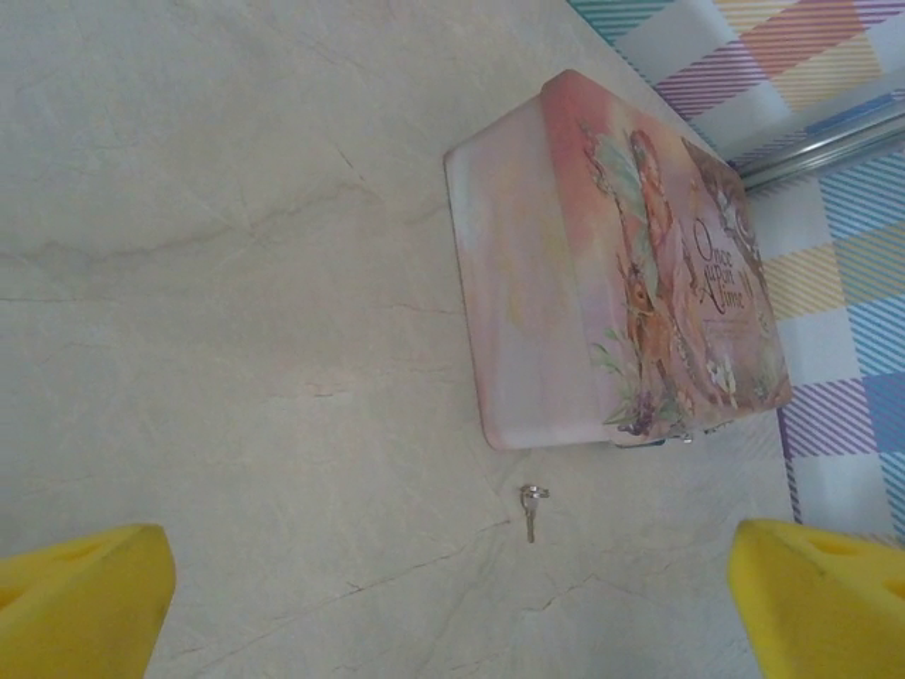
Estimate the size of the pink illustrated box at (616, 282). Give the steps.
Actual size ≈ 17.7 cm
Edges: (584, 76), (642, 443)
Size in the image = √((642 - 584)² + (443 - 76)²) = 372 px
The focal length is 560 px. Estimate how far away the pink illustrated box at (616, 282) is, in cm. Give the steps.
Distance = focal length × actual size / size in the image = 560 × 17.7 / 372 = 26.6 cm
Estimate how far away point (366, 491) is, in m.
0.237
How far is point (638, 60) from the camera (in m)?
0.571
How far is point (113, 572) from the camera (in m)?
0.078
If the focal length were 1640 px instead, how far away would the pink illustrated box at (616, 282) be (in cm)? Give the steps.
Distance = focal length × actual size / size in the image = 1640 × 17.7 / 372 = 78.0 cm
